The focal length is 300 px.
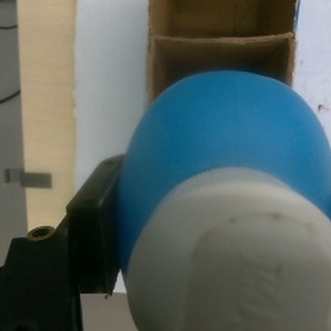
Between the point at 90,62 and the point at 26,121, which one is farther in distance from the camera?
the point at 26,121

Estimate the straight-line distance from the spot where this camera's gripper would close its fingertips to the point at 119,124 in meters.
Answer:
0.295

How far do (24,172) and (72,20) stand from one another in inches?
8.56

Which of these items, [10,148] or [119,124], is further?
[10,148]

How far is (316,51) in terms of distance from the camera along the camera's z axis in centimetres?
34.2

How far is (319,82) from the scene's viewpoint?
0.346 metres

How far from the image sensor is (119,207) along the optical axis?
8.8 cm

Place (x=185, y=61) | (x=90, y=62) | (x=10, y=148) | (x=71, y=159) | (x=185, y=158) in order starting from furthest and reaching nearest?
1. (x=10, y=148)
2. (x=71, y=159)
3. (x=90, y=62)
4. (x=185, y=61)
5. (x=185, y=158)

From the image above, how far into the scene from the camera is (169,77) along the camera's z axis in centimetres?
27.7

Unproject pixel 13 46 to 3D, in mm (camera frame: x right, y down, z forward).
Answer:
(-524, -412, 1062)

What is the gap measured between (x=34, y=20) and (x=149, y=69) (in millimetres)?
274

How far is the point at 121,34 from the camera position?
374mm

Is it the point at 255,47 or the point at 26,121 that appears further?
the point at 26,121

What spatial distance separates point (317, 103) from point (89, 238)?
351 millimetres

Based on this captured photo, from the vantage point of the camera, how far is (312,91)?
348 millimetres

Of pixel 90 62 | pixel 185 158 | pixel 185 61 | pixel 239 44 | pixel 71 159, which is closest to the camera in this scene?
pixel 185 158

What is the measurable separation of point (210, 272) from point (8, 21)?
1.249 m

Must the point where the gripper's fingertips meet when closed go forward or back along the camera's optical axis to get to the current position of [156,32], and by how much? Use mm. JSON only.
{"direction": "forward", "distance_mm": 116}

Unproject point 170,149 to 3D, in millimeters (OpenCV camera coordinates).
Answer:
(1, -4, 80)

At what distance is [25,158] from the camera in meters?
0.431

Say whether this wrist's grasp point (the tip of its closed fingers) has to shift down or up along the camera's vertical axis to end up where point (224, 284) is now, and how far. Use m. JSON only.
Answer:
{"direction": "down", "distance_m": 0.019}

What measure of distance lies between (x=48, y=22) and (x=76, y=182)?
211mm

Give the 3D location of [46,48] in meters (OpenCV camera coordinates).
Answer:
(-0.155, -0.152, 0.400)

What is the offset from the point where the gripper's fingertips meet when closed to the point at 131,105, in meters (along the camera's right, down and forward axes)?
(-0.059, -0.078, 0.273)

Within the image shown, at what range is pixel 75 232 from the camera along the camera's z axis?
0.079 m

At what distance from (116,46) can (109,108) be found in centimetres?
7.7

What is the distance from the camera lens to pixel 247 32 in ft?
1.134
